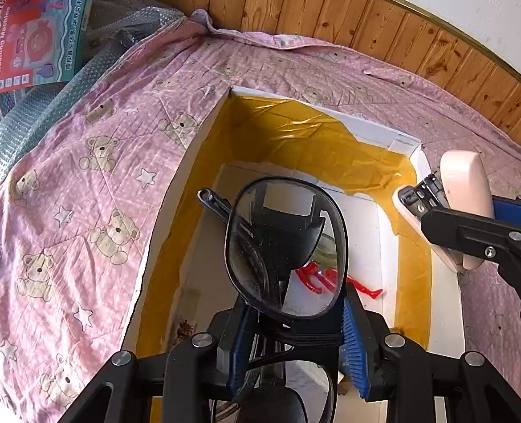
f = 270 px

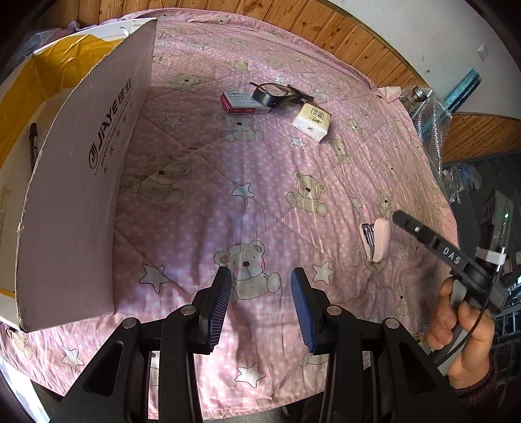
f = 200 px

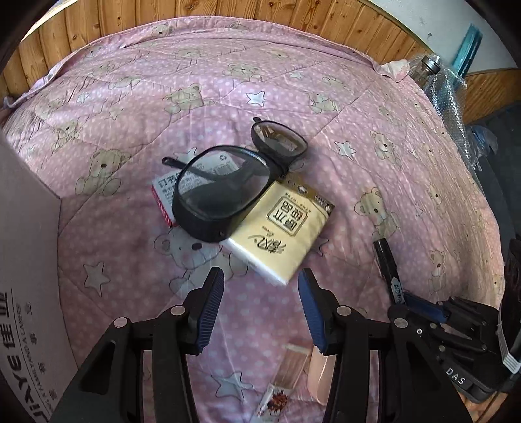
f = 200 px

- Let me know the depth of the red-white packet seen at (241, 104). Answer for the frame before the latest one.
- 9.3 inches
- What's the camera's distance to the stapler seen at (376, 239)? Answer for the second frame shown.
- 8.9 inches
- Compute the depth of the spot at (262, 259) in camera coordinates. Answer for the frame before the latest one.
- 7.3 inches
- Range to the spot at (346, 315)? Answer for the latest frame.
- 2.8 inches
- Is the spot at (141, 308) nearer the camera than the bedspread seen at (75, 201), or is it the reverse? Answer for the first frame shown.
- the spot at (141, 308)
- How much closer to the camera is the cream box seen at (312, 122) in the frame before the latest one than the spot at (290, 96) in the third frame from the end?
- 6.9 inches
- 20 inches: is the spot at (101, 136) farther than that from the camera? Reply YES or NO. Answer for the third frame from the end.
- NO
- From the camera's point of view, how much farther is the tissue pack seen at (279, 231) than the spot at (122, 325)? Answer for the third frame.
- 2.5 inches
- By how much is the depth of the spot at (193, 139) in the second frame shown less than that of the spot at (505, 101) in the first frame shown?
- 10.0 inches
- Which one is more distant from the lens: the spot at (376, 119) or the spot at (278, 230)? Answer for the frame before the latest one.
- the spot at (376, 119)
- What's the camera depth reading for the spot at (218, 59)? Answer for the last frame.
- 9.8 inches
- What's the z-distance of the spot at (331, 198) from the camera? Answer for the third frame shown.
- 6.8 inches
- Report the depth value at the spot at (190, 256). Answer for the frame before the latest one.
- 6.4 inches
